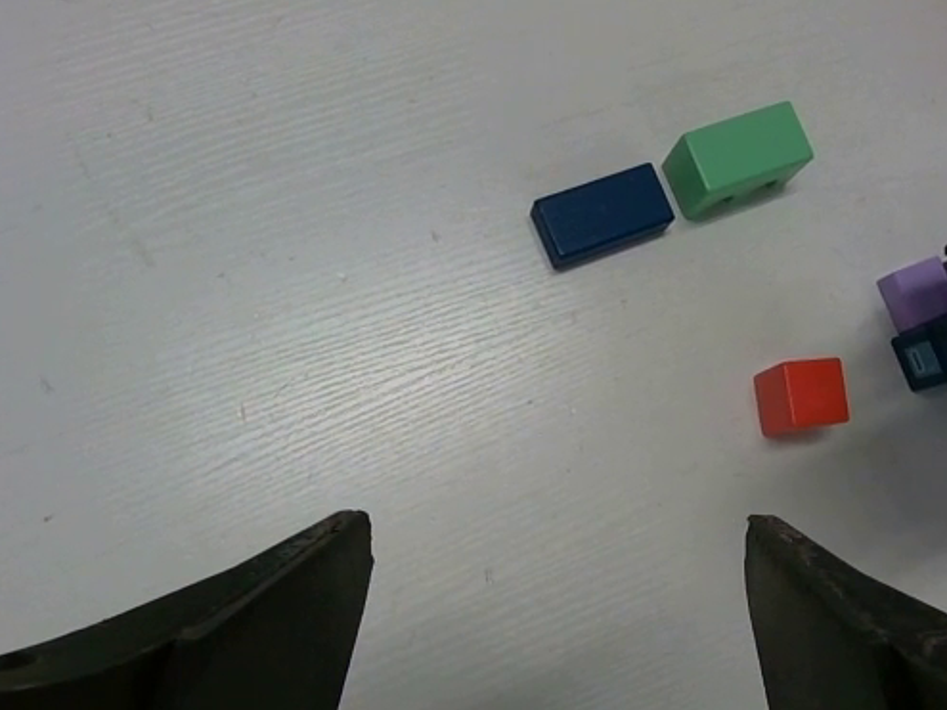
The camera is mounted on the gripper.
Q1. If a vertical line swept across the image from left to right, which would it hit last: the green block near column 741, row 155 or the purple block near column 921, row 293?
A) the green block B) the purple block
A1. B

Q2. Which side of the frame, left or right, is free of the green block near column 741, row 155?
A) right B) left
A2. B

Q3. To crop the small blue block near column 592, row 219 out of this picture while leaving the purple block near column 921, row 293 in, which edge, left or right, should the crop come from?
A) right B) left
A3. B

